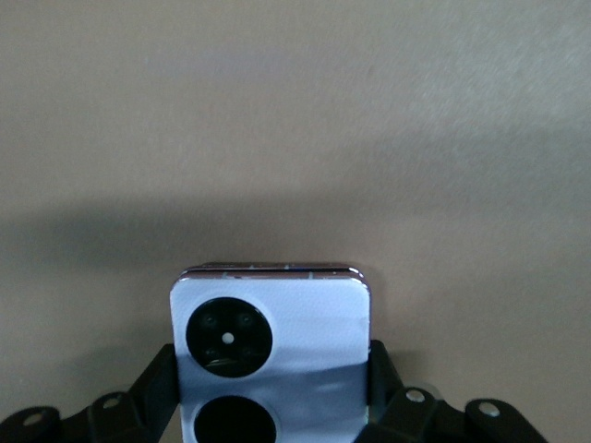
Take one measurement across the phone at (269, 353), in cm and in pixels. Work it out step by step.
True span ≈ 7.3 cm
Opposite edges: (175, 353), (367, 353)
Span in the image = 367 − 175 = 192 px
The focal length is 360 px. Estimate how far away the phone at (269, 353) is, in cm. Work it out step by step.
Depth = focal length × true span ÷ span in the image = 360 × 7.3 ÷ 192 = 13.7 cm
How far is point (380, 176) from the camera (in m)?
0.140
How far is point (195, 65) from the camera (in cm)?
14.0
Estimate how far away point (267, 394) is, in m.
0.137
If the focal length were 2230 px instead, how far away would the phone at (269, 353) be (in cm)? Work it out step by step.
Depth = focal length × true span ÷ span in the image = 2230 × 7.3 ÷ 192 = 84.8 cm
